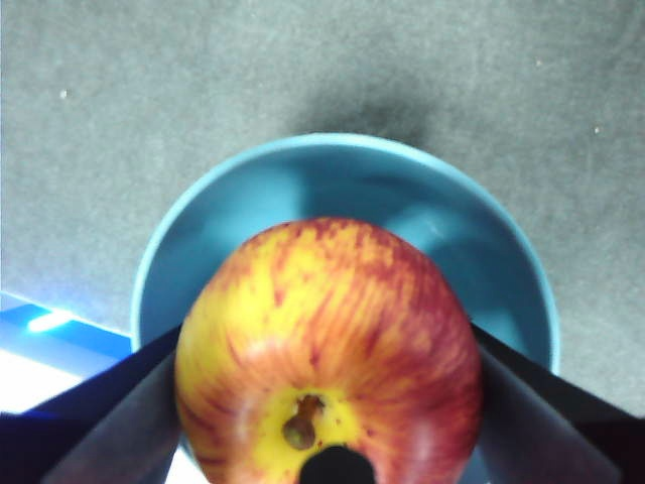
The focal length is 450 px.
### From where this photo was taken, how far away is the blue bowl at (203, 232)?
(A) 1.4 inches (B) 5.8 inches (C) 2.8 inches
B

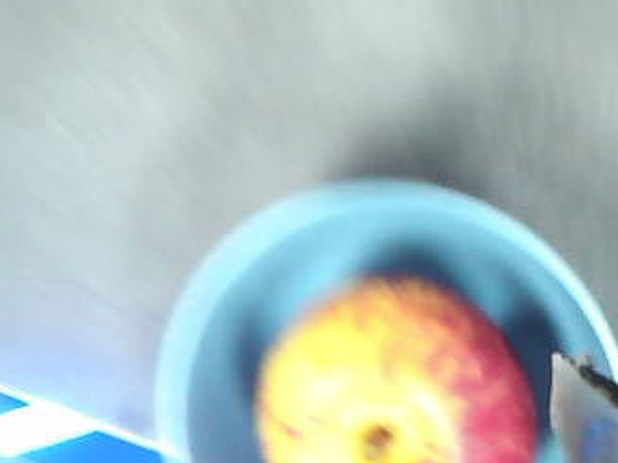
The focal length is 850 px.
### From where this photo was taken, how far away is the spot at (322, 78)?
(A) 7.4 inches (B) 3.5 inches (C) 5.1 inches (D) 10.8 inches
D

